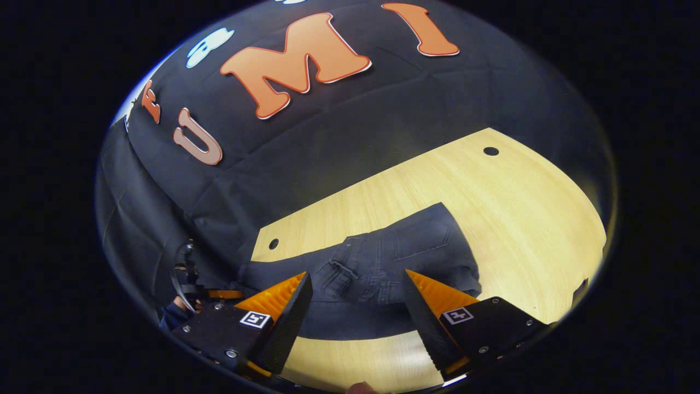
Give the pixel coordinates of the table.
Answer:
(519,219)

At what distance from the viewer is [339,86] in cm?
35.8

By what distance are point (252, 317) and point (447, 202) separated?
0.436 m

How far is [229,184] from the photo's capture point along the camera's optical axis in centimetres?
59.2

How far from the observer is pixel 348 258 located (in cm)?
37.6

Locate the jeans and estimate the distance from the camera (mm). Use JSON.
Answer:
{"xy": [382, 256], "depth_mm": 345}

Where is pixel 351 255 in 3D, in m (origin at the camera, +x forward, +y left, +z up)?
(0.381, 0.001, -0.136)

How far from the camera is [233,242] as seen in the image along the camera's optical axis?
0.803 metres

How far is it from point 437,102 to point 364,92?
8.96 inches

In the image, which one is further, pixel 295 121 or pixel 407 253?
pixel 295 121

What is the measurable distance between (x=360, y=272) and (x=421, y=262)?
0.123 m

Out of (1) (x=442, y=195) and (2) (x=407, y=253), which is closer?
(2) (x=407, y=253)

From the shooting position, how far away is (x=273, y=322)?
7.0 cm

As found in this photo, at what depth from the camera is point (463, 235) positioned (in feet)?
0.967

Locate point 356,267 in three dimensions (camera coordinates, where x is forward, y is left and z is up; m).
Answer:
(0.346, -0.009, -0.155)

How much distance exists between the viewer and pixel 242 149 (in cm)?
48.3

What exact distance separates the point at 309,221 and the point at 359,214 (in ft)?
0.697

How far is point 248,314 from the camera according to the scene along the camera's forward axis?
0.218 ft

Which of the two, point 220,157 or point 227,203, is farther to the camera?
point 227,203
